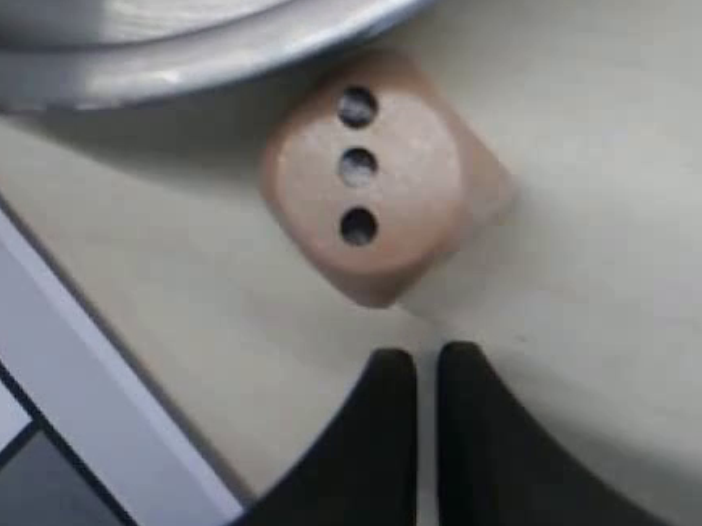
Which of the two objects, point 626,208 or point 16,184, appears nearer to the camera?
point 626,208

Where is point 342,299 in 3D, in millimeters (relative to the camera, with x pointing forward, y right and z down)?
(138, -1, 6)

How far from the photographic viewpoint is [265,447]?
0.141m

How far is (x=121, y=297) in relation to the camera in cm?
14.6

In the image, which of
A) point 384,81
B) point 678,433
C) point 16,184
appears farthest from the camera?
point 16,184

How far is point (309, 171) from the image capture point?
0.109 m

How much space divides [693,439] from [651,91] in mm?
57

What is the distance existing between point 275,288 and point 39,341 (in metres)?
0.045

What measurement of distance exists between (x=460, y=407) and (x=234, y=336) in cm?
5.7

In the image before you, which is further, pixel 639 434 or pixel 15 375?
pixel 15 375

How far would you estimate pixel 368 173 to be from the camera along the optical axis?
0.352ft

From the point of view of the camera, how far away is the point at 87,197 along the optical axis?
147 mm

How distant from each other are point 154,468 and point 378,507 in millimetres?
80

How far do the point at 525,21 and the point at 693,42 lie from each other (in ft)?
0.090

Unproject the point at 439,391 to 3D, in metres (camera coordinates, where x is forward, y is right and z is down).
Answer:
(0.107, 0.012, 0.017)

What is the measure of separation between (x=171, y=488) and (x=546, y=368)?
0.068 m

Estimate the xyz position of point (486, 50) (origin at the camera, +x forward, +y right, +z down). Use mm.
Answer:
(132, 23, -36)

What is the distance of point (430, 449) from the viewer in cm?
13.5

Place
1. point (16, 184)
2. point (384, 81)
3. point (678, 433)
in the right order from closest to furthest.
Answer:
point (384, 81) < point (678, 433) < point (16, 184)

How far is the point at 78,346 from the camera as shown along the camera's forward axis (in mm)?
147

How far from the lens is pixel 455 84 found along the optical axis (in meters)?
0.134

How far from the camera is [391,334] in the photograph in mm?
136
